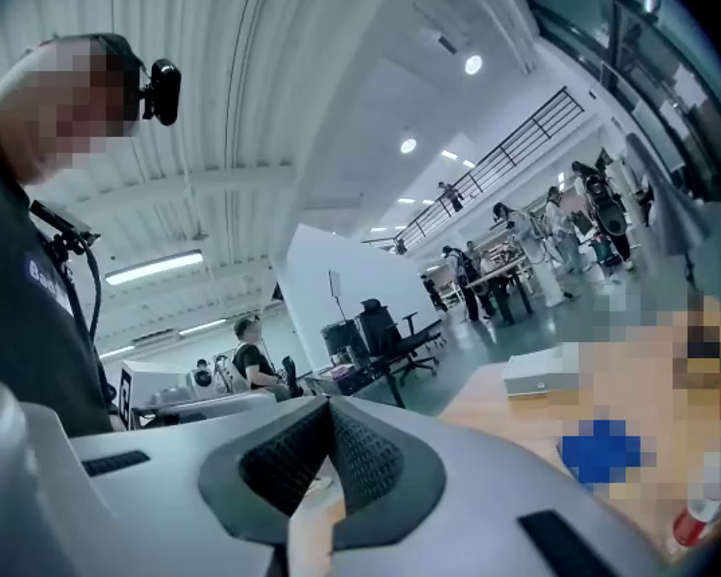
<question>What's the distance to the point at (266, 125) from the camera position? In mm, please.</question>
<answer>Close to 1360 mm.</answer>
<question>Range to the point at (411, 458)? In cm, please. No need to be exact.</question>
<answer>Roughly 6 cm from the viewpoint.</answer>
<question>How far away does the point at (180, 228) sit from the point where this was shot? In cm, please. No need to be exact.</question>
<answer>Estimated at 177 cm.</answer>
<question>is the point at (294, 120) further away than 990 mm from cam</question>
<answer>yes</answer>
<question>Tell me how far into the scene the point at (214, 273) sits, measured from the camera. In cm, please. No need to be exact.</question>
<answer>It's 284 cm away.</answer>
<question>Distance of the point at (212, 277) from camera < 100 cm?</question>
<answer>no</answer>
